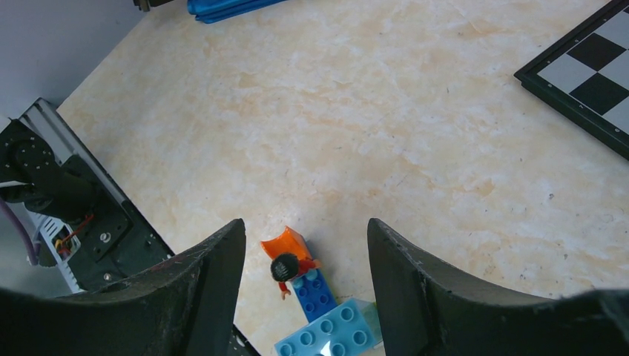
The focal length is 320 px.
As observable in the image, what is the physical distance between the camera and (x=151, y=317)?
0.061 meters

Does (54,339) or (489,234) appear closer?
(54,339)

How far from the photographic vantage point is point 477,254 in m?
0.305

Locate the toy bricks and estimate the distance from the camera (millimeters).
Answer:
(326, 337), 211 millimeters

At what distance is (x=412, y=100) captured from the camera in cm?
38.4

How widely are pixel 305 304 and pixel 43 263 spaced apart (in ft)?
1.349

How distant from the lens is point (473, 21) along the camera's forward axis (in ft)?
1.310

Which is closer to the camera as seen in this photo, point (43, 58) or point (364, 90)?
point (364, 90)

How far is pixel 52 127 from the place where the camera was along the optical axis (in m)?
0.575

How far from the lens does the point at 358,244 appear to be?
342mm

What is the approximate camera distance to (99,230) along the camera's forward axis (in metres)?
0.442

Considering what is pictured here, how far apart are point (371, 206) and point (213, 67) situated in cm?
34.3

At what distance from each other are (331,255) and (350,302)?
0.132 m

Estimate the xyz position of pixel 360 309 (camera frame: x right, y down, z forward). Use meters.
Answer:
(0.031, 0.087, 0.214)

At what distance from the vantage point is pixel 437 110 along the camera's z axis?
37.0 cm

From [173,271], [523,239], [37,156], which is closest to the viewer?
[173,271]

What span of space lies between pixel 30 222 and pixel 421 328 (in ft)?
2.110

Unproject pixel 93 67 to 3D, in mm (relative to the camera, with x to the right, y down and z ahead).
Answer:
(-457, -234, 656)
